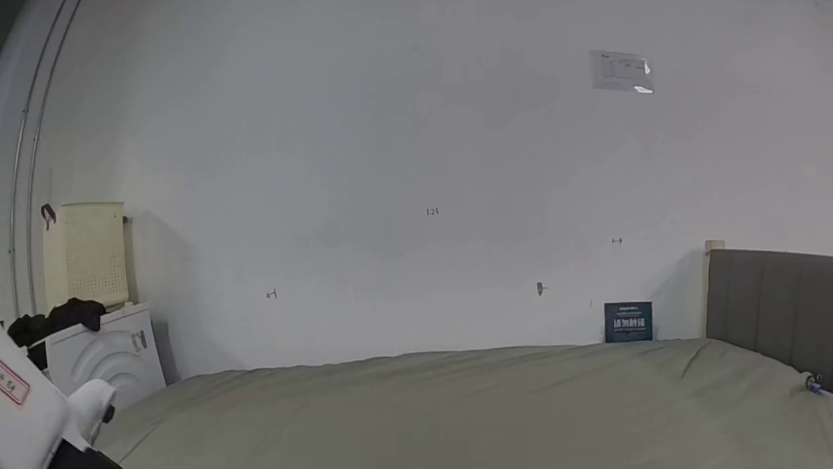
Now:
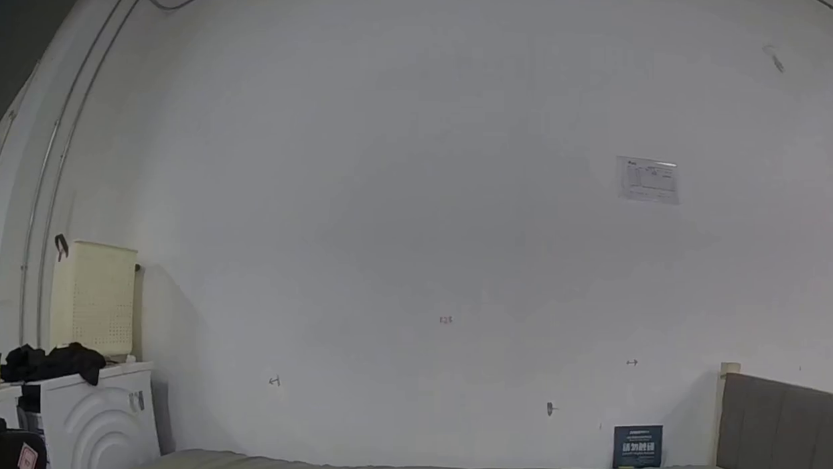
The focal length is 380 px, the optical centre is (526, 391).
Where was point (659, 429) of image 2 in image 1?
[648, 306]
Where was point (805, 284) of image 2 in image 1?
[786, 170]
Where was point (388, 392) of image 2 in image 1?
[381, 287]
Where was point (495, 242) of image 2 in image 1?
[474, 135]
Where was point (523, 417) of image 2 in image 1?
[513, 298]
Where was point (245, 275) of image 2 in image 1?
[232, 200]
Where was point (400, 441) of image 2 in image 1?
[396, 334]
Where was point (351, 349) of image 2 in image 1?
[342, 251]
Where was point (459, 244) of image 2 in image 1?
[439, 140]
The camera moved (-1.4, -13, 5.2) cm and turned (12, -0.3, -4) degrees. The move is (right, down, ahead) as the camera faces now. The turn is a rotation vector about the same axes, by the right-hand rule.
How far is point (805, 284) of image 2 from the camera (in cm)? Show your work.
In image 1: (786, 170)
Lens distortion: too large to triangulate
Depth: about 122.7 cm
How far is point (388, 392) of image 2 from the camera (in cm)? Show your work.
In image 1: (381, 287)
Lens distortion: too large to triangulate
Depth: about 120.9 cm
